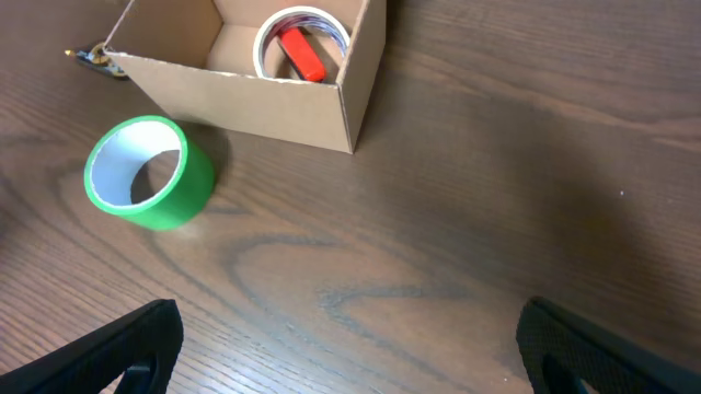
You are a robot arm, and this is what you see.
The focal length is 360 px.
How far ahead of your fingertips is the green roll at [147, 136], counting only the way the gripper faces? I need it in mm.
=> Around 239mm forward.
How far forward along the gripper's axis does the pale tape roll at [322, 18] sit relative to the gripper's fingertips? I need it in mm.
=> Around 288mm to go.
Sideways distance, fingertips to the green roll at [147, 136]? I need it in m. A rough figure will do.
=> I'd say 0.18m left.
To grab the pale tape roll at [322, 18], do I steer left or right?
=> Left, I think.
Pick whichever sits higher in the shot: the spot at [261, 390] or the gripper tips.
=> The gripper tips are higher in the shot.
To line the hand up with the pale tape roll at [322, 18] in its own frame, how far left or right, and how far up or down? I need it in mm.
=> Move the gripper 25mm left and 84mm up.
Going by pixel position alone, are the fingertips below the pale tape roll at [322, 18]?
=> Yes.
